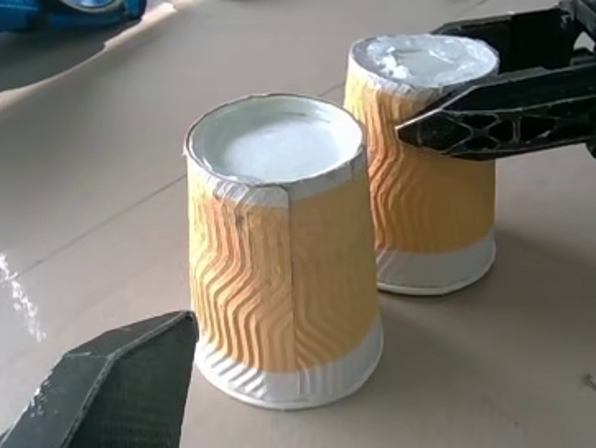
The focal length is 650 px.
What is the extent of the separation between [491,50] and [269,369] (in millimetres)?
136

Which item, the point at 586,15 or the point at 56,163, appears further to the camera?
the point at 56,163

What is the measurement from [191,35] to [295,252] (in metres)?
0.32

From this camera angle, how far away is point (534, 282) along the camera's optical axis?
0.864ft

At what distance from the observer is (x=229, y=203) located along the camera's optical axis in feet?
0.62

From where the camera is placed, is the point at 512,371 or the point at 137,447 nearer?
the point at 137,447

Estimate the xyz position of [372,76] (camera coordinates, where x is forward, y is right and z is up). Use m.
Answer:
(0.220, 0.025, 0.049)

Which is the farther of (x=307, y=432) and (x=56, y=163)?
(x=56, y=163)

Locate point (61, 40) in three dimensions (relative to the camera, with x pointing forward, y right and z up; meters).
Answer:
(0.466, -0.158, 0.123)

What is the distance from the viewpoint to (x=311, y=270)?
0.20 metres

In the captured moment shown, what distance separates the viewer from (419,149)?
0.737 ft

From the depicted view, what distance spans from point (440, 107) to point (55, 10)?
31.7 cm

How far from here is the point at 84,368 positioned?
74 mm

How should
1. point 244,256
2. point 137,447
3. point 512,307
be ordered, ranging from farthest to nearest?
point 512,307, point 244,256, point 137,447

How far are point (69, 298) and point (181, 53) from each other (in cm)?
23.2

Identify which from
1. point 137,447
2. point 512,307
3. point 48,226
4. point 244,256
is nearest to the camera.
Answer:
point 137,447

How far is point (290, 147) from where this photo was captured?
0.20m

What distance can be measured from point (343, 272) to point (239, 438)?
0.07m

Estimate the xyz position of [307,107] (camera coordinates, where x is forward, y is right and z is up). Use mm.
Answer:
(214, 3, 37)

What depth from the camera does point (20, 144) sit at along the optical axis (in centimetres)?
36.8

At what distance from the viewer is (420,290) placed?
0.26m

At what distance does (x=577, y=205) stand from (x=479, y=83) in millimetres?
129

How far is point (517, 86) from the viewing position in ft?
0.66
